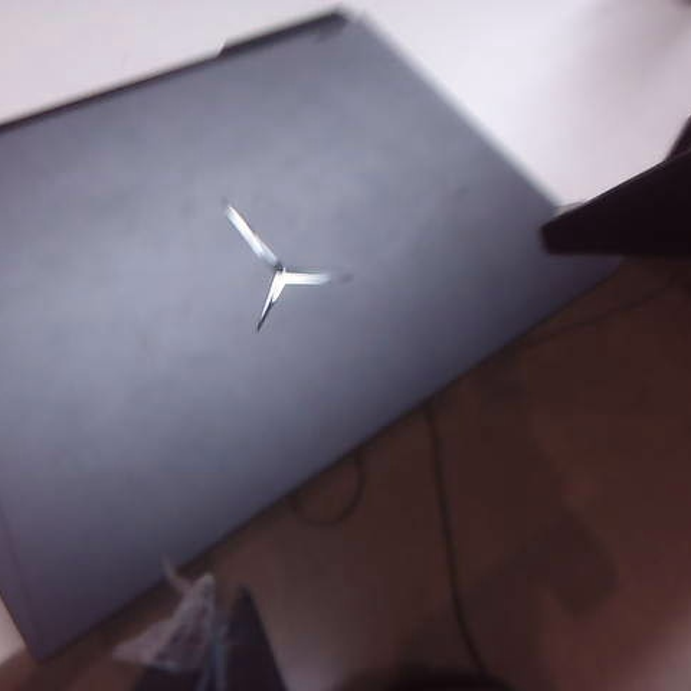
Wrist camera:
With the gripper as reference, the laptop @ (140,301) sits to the left.
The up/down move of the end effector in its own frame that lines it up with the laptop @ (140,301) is 57 mm down.
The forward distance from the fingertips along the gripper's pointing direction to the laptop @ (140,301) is 227 mm.
